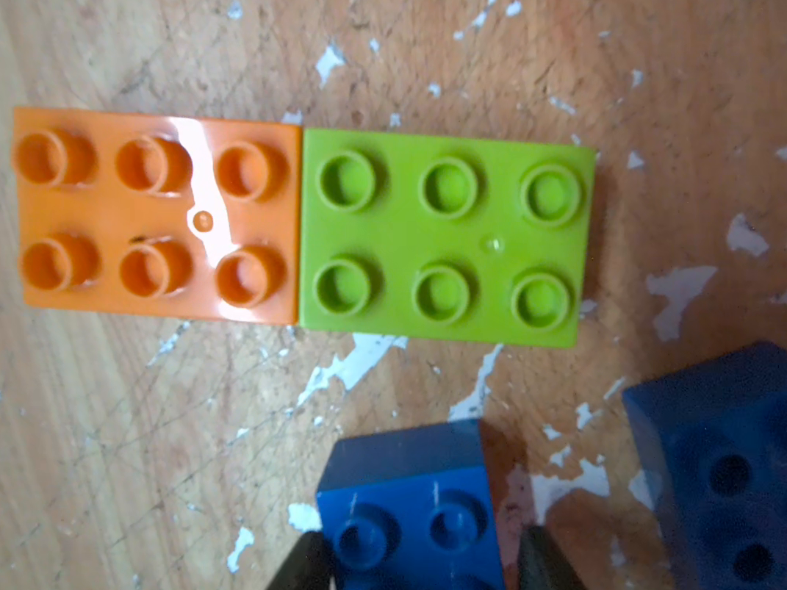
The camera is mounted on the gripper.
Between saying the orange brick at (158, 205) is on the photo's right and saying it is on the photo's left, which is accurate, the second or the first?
the second

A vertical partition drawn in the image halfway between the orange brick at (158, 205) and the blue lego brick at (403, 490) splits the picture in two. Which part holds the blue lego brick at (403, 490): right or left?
right

